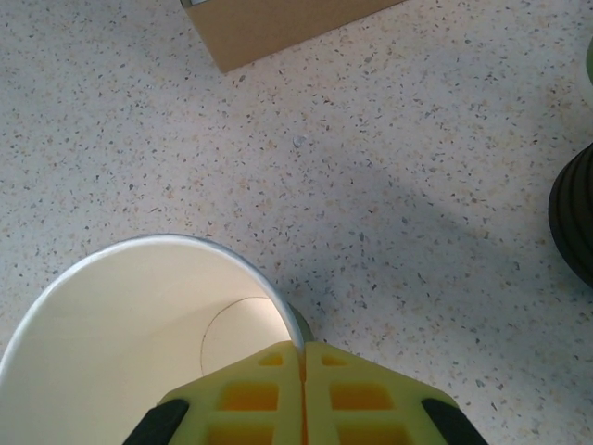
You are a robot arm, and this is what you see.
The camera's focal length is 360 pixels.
(1) The spot at pixel [515, 21] — depth? No need to be exact.
Solution: 23 centimeters
(2) Please tell me whether the spot at pixel [304, 267] or the spot at pixel [80, 144] is farther from the camera.
Solution: the spot at pixel [80, 144]
(3) I'd like the distance from the camera to the spot at pixel [169, 175]. No need to be exact.
Solution: 24 centimeters
